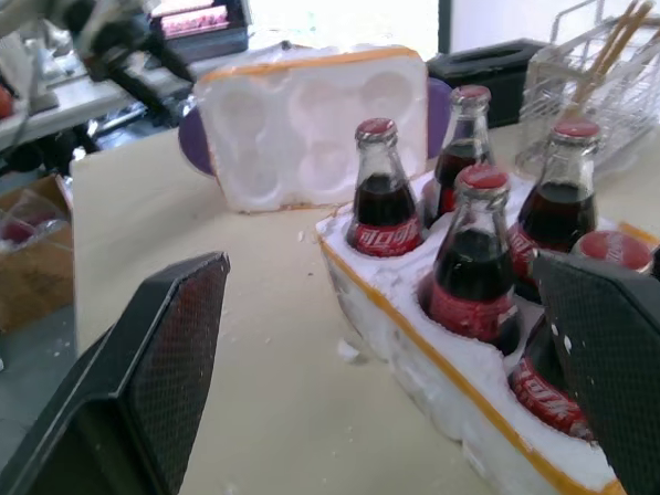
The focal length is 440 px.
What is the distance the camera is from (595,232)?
18.0 centimetres

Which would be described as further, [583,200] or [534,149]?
[534,149]

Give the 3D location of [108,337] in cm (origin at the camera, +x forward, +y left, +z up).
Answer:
(6.4, 3.3, -1.3)

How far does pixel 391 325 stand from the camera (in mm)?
291

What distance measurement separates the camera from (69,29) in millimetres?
420

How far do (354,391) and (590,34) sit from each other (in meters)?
0.52

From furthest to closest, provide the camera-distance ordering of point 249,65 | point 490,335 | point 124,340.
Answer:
1. point 249,65
2. point 490,335
3. point 124,340

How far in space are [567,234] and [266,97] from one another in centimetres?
34.1

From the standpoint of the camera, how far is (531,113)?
1.659 ft

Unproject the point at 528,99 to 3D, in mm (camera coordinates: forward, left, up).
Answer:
(501, -227, 169)

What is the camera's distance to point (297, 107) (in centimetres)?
48.8

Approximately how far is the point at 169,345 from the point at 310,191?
0.49 meters

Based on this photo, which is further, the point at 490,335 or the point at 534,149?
the point at 534,149

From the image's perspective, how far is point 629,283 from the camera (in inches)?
2.97

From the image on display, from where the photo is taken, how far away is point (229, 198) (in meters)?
0.54

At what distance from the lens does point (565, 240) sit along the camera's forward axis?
0.27m

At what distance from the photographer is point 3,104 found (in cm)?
116.4

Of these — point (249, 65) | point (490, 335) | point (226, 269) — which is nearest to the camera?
point (226, 269)

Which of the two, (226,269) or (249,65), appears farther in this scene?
(249,65)

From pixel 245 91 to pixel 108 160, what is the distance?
1.397 feet

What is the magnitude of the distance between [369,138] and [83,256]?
430 mm

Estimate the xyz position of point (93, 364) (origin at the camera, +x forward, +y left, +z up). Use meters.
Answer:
(0.059, 0.033, -0.016)
